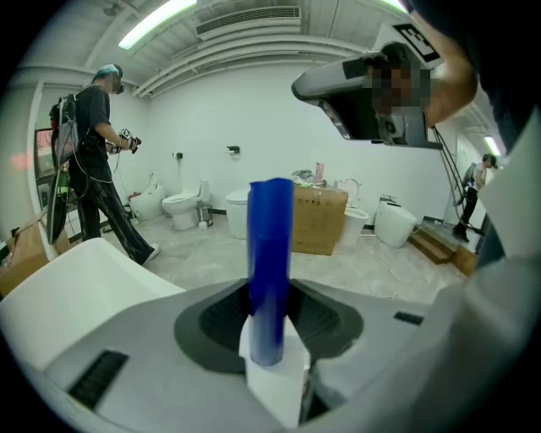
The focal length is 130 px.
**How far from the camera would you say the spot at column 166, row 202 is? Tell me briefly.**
1.26 m from the camera.

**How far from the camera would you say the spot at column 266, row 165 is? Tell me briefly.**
1.74 m from the camera.

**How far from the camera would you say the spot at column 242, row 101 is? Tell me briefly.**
1.45 m from the camera.

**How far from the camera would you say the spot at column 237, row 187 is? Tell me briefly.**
1.91 m from the camera.

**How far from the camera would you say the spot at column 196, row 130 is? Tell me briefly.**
1.67 m from the camera.

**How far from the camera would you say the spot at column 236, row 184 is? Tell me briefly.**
1.90 m from the camera.

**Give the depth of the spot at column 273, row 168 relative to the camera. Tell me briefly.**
Roughly 1.74 m.

